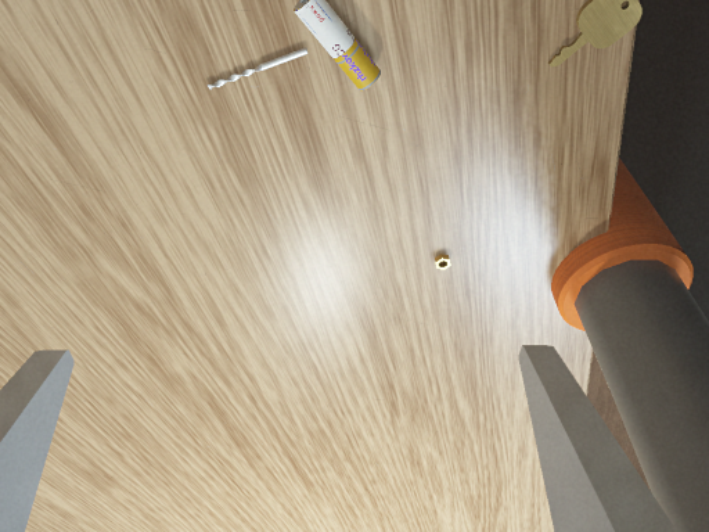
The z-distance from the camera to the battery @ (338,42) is 10.1 in.
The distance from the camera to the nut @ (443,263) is 14.9 in.
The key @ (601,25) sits 10.5 in from the camera.
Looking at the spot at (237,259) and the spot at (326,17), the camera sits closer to the spot at (326,17).
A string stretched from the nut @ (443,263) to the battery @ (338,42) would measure 6.8 in.
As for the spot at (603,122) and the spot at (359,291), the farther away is the spot at (359,291).
